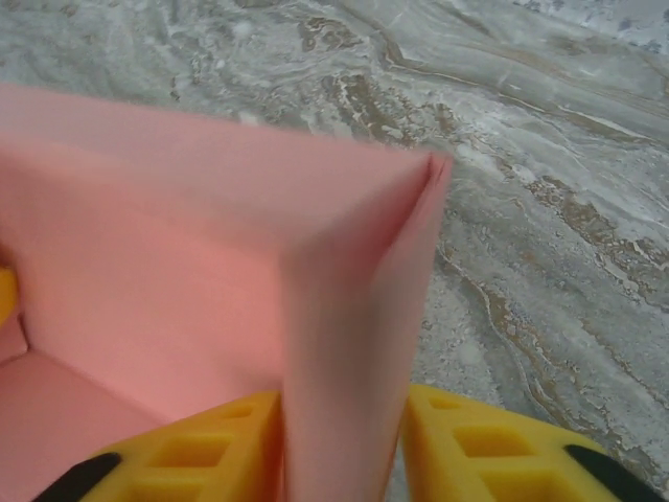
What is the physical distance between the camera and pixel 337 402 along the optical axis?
3.18 inches

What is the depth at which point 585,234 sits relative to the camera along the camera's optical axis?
0.255 metres

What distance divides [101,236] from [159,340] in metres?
0.035

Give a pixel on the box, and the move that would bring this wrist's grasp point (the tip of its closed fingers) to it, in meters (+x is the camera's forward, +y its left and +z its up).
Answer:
(157, 241), offset (0.015, 0.048, 0.038)

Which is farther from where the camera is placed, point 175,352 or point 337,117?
point 337,117

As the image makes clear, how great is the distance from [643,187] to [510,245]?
11.6 centimetres

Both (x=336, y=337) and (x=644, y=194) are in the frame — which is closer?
(x=336, y=337)

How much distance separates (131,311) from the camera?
12.4 centimetres

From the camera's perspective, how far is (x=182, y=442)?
70 mm

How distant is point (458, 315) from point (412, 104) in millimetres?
165

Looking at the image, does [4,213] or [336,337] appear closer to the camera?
[336,337]

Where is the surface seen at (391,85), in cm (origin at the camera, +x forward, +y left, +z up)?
(31.0, -4.2, 12.7)

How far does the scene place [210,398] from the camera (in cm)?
12.4

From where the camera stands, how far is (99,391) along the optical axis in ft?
0.484

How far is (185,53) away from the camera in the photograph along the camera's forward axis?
31.3 cm

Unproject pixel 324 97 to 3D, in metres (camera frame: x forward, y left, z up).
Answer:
(0.299, 0.008, 0.113)

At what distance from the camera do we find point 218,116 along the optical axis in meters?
0.284
